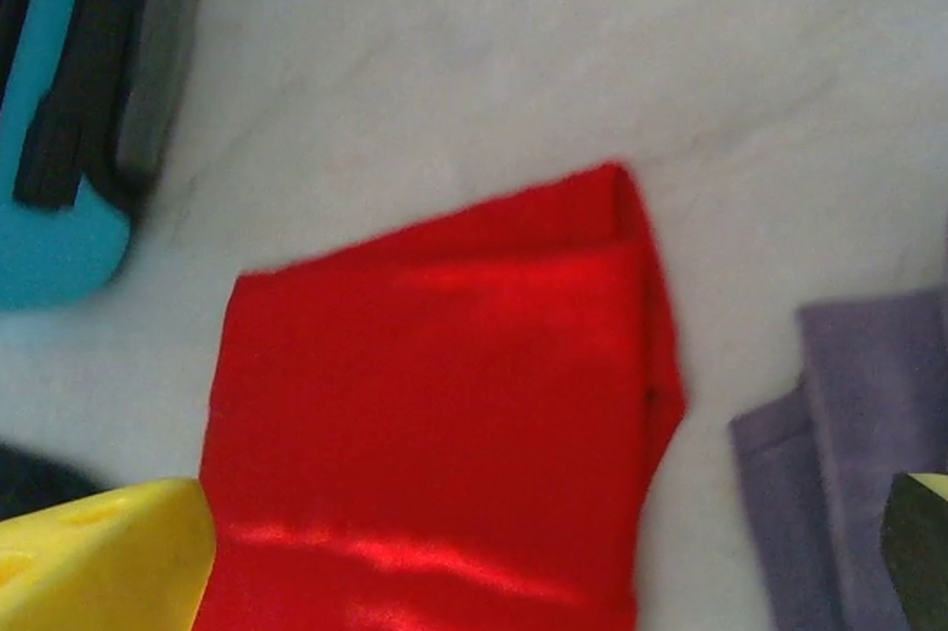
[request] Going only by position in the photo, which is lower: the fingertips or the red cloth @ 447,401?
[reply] the fingertips
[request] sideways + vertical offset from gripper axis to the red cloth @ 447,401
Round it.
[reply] 0.04 m to the left / 0.09 m down
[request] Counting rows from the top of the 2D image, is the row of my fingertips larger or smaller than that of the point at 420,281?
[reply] larger
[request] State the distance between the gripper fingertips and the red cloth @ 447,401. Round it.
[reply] 0.17 m
